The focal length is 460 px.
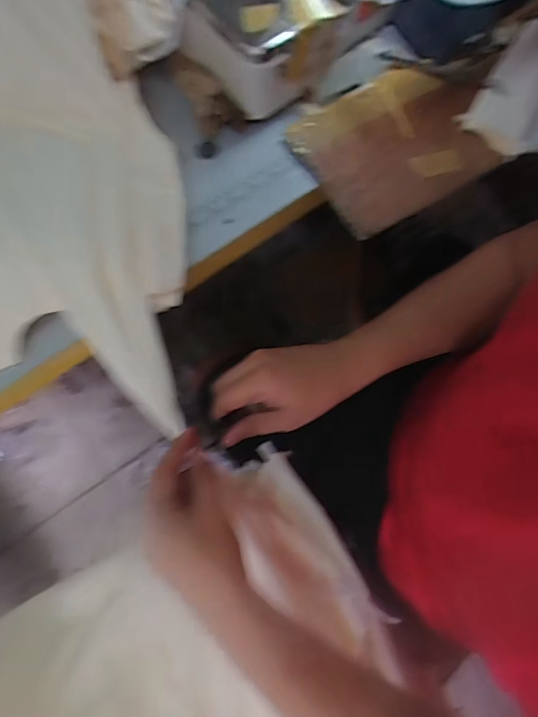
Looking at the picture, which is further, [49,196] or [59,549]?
[59,549]

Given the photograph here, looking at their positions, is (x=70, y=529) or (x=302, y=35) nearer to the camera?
(x=302, y=35)

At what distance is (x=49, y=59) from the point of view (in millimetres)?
404

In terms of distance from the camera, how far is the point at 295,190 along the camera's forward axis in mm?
475

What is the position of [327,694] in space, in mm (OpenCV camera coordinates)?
(39, 226, 311)

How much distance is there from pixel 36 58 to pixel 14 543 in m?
0.983

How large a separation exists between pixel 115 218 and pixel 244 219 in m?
0.131

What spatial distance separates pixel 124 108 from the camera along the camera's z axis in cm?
44.5

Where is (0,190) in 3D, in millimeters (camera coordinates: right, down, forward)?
(-253, -158, 437)

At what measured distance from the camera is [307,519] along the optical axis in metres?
0.485

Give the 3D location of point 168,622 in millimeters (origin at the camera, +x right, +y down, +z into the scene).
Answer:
(-105, 276, 483)

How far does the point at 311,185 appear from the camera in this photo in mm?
475

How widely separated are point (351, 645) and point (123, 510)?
68.5 centimetres

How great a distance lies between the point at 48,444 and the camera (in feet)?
3.600

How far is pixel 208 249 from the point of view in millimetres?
455

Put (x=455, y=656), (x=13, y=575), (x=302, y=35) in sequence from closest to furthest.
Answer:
(x=302, y=35) → (x=455, y=656) → (x=13, y=575)

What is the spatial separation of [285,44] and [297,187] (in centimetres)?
12.3

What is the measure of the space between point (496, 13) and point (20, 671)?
2.861ft

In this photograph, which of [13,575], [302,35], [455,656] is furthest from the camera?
[13,575]

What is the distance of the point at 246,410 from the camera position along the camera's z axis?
420 mm

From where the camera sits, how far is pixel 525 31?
52.3 cm

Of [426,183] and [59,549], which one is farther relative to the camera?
[59,549]

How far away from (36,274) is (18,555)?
0.801 m
